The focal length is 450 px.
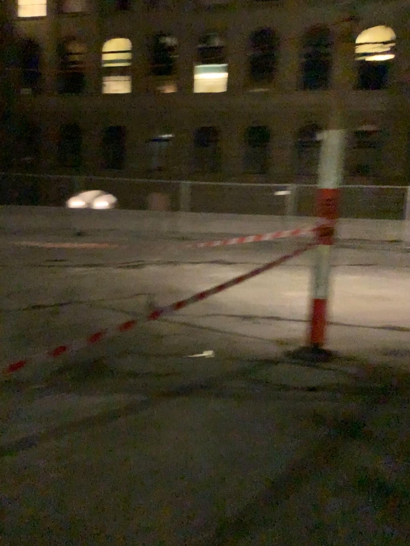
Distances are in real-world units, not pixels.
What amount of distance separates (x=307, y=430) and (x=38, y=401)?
70.1 inches

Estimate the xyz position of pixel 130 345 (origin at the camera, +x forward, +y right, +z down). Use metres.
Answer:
(4.21, -0.68, 0.73)

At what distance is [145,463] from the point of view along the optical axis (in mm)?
2375

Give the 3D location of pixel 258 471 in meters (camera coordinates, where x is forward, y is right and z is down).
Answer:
(2.31, 0.28, 1.04)

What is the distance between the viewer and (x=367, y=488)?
2191 millimetres

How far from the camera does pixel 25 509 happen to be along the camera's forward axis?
201 cm

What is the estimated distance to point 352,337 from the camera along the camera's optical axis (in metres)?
4.61

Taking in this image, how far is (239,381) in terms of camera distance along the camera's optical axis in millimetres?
3445

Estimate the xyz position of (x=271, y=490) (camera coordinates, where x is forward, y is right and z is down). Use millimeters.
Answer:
(2158, 318, 1062)

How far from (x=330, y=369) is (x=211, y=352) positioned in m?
1.04

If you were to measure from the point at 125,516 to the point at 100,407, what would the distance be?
108 centimetres

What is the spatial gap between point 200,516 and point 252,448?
62cm

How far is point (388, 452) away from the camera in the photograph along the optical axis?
2.50 metres

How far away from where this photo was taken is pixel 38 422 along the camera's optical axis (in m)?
2.80

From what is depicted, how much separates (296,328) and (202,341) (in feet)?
3.57

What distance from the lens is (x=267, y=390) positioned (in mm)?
3299

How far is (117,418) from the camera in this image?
286cm
